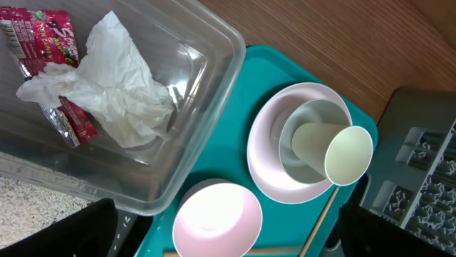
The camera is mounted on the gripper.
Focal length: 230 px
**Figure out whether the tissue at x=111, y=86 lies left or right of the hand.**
left

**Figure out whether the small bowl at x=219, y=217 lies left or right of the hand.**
left

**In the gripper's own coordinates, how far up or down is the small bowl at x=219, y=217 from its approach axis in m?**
down: 0.190 m

